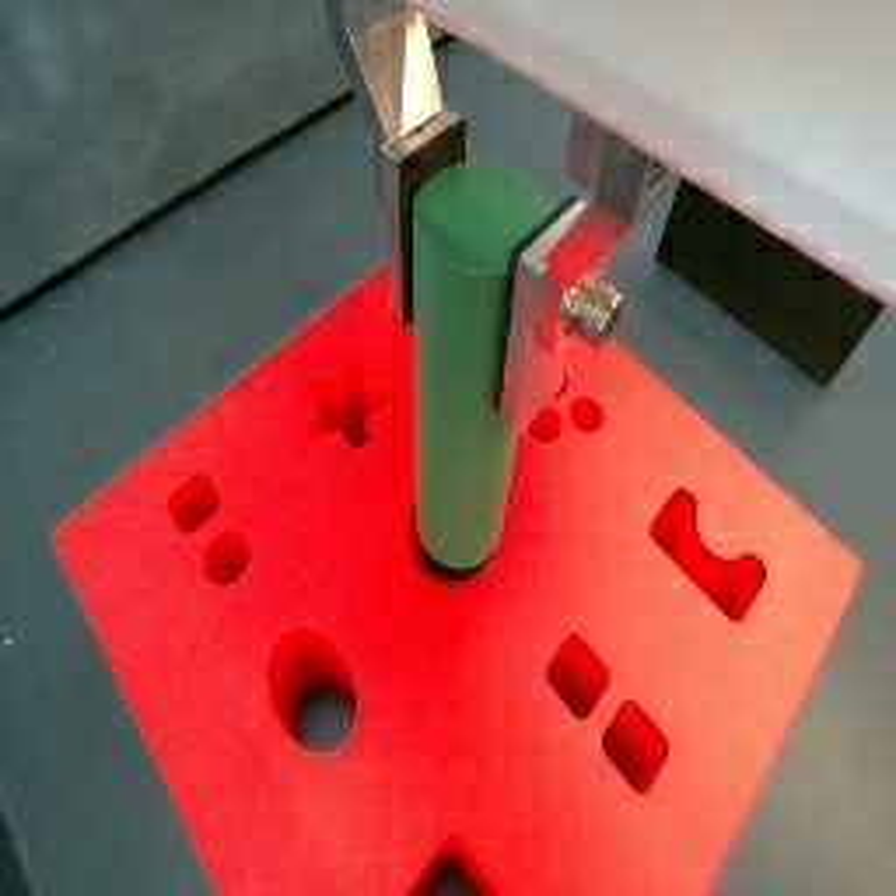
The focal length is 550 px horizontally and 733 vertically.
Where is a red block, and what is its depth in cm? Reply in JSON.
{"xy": [603, 708], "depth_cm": 18.8}
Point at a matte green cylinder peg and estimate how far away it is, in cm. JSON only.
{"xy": [470, 218], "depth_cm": 12.5}
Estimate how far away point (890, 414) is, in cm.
31.0
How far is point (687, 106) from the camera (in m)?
0.066
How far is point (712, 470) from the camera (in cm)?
23.1
